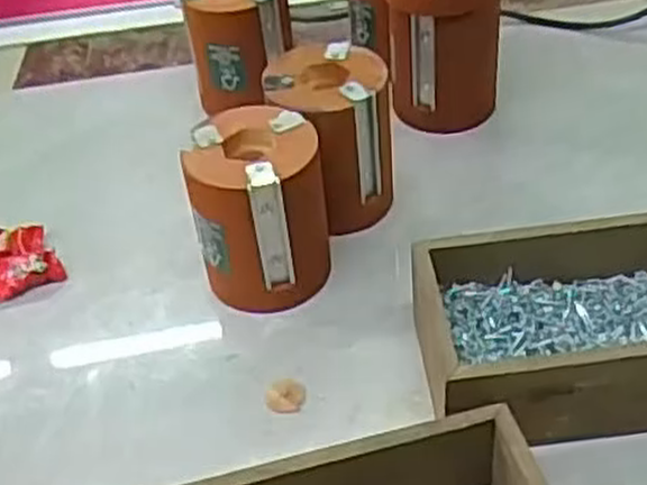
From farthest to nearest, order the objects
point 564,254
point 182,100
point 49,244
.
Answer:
point 182,100 > point 49,244 > point 564,254

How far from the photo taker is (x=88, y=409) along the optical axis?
1.667 feet

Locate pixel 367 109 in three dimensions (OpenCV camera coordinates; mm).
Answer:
(27, -82, 551)

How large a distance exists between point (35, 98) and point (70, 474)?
0.39 m

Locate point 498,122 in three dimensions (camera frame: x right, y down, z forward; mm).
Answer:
(133, -91, 677)

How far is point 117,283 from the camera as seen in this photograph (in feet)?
1.91

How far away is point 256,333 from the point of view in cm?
54.0

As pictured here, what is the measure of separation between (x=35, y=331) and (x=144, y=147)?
18.8cm

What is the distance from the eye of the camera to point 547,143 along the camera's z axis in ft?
2.16

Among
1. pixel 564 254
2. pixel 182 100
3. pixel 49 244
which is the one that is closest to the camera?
pixel 564 254

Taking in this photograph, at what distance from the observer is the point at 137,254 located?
59.9 cm

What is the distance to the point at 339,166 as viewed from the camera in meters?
0.55

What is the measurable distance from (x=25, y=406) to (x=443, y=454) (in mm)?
247

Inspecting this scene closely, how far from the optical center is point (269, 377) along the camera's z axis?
51.1cm

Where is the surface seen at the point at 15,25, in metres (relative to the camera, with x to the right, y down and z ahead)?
(-0.291, -0.205, 0.851)

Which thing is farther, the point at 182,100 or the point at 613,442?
the point at 182,100

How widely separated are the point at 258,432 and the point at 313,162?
15.3 cm

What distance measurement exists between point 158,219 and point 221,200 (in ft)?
0.44

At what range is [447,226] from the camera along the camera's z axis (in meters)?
0.60

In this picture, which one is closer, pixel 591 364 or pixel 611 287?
pixel 591 364

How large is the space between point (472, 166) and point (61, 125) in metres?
0.33

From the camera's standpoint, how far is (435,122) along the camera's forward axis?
676 millimetres

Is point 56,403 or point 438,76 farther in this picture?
point 438,76
